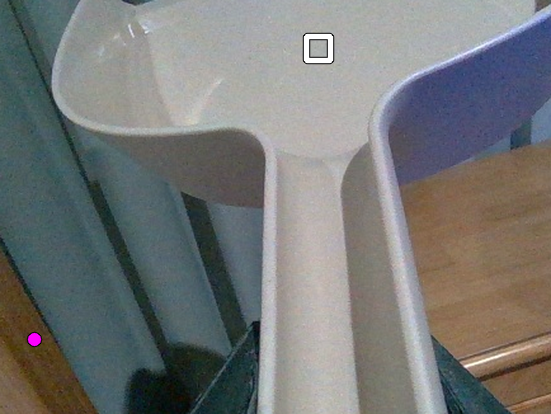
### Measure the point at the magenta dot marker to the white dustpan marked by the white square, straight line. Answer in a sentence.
My estimate is 28.8 centimetres.

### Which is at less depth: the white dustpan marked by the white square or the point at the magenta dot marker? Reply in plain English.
The white dustpan marked by the white square, I think.

